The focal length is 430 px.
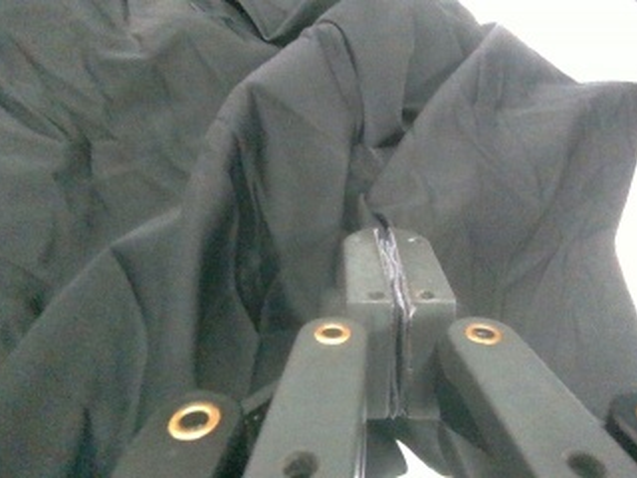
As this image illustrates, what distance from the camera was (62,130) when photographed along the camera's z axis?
0.148m

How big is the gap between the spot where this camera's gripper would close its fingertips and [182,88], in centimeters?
11.2

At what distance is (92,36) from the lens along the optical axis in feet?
0.563

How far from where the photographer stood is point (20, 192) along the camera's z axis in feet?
0.438

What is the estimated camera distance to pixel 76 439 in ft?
0.277

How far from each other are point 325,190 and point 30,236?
8.7 centimetres

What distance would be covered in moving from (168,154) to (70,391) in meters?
0.091

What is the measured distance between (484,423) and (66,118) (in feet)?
0.516

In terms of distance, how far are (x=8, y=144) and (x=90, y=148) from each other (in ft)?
0.074

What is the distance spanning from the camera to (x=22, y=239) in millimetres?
127

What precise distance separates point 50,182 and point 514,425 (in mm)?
143

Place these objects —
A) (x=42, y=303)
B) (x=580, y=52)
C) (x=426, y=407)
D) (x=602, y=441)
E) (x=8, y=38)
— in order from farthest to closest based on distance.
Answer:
(x=580, y=52) > (x=8, y=38) > (x=42, y=303) > (x=426, y=407) > (x=602, y=441)

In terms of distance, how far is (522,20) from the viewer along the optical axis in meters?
0.286

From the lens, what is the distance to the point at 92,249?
13.1 centimetres

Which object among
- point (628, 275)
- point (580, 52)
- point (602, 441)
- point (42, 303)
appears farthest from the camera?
point (580, 52)

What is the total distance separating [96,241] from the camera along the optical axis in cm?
13.2

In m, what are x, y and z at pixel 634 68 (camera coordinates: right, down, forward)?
(0.221, -0.119, 0.289)

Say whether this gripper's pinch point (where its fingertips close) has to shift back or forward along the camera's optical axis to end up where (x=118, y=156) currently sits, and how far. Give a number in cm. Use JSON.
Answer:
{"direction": "forward", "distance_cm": 3.6}

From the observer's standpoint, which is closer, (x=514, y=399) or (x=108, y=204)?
(x=514, y=399)

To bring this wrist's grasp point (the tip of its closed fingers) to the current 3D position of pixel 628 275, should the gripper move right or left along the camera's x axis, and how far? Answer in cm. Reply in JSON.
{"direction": "right", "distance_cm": 13.6}

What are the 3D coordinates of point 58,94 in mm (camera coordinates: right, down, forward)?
(-90, -50, 154)

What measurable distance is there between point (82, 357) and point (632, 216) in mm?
257

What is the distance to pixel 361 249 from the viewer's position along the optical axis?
0.345 ft

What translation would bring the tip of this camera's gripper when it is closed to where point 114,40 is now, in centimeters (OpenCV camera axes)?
(-9.6, -8.6, 6.1)

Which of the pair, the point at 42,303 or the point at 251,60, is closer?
the point at 42,303

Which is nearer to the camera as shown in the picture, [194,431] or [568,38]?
[194,431]

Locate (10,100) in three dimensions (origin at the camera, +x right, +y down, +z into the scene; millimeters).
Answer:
(-102, -46, 148)
